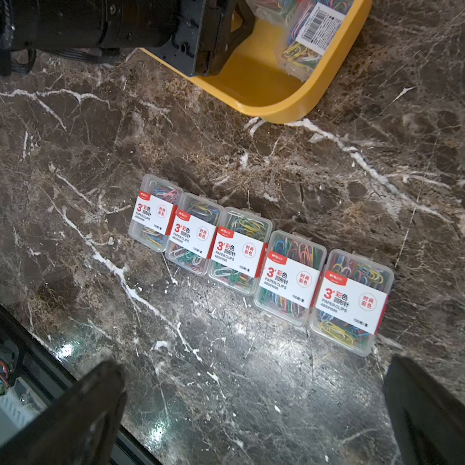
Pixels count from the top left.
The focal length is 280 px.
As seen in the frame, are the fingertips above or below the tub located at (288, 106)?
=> below
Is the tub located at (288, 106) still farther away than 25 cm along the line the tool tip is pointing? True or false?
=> false
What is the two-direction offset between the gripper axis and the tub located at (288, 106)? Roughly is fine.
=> 2 cm right / 6 cm up
